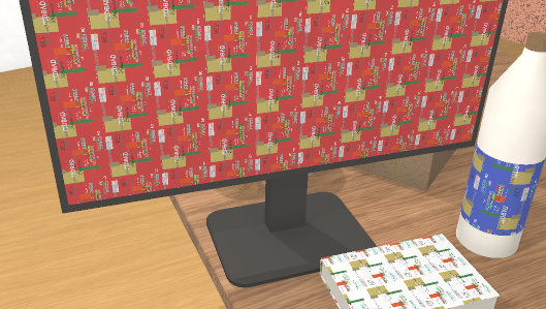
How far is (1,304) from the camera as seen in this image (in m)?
1.77

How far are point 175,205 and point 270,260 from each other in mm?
228

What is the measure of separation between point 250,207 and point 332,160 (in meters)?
0.17

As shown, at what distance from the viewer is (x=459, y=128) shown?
2.648ft

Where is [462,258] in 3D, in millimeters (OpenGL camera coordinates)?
(254, -139, -727)

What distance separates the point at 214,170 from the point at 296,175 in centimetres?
12.0

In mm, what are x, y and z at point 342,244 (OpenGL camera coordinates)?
(99, -128, -778)

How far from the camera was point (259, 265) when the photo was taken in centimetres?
73.6

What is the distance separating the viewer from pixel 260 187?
919 millimetres

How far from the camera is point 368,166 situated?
0.96m

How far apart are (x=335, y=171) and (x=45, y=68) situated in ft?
1.79

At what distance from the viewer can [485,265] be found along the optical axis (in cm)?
76.2

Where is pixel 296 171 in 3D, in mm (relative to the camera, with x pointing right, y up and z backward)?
(33, -23, -746)

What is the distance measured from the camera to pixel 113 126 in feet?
2.06

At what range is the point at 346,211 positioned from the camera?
2.782 ft

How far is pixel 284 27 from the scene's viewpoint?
638mm
